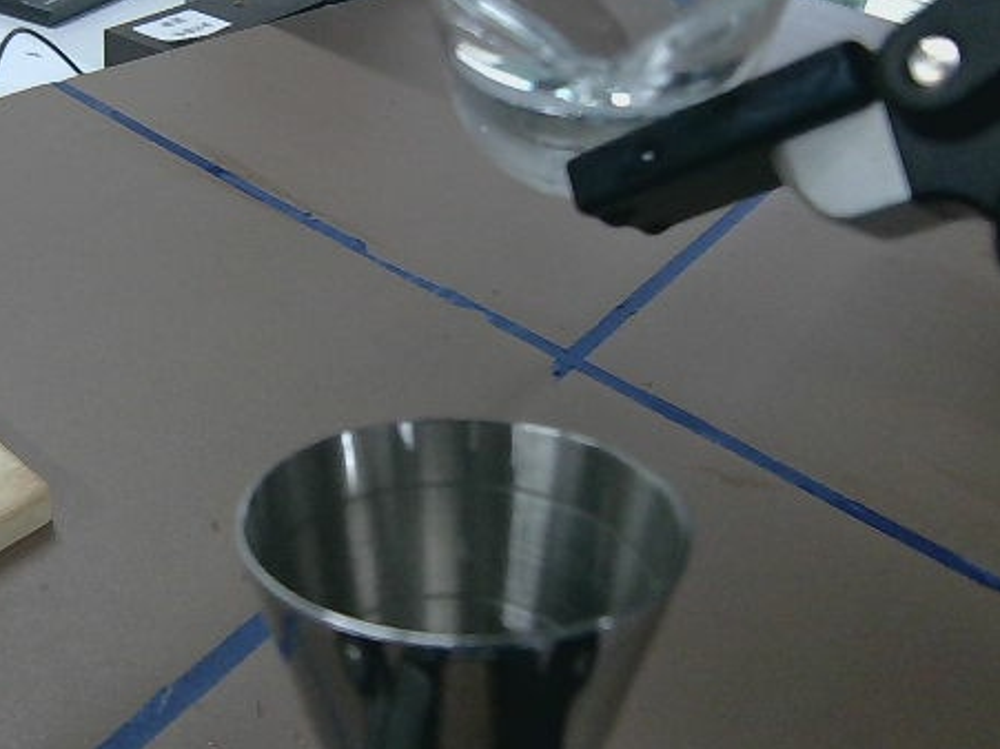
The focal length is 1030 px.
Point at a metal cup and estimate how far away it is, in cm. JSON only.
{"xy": [468, 579], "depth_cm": 13.7}
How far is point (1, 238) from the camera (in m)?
0.529
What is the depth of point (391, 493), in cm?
13.5
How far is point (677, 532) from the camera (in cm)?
11.1
